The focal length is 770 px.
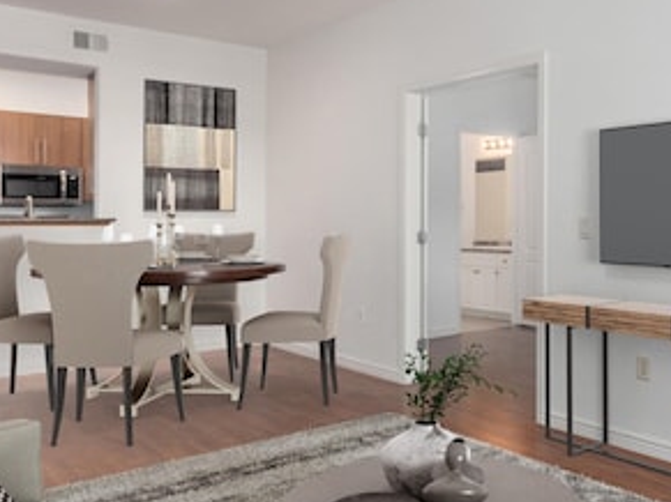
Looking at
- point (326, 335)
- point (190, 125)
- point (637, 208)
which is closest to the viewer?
point (637, 208)

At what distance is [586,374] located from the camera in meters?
4.06

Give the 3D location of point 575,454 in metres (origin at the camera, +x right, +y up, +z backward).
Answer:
(1.20, -1.01, -3.78)

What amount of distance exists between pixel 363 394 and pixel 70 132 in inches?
183

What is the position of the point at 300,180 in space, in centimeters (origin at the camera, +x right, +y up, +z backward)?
(-28, 62, -678)

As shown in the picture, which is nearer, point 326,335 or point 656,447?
point 656,447

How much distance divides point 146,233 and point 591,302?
4.24 m

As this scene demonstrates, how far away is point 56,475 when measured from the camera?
3752 mm

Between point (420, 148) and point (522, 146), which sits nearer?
point (420, 148)

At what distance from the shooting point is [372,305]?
232 inches

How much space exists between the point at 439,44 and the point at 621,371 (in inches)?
98.0

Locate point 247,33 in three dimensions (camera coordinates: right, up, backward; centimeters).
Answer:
(-72, 187, -668)

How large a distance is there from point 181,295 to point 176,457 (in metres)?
1.62

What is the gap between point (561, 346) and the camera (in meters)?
4.27

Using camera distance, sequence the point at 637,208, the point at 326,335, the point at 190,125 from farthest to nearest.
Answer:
the point at 190,125
the point at 326,335
the point at 637,208

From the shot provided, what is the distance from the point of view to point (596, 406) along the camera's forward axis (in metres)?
4.01

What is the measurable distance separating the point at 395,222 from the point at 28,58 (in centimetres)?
308

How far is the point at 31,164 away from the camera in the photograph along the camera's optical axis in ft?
26.3

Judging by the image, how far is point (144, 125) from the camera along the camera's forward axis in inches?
266

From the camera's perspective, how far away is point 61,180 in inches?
316

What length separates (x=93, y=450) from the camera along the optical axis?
162 inches

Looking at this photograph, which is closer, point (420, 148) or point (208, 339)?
point (420, 148)

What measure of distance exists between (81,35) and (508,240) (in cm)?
496
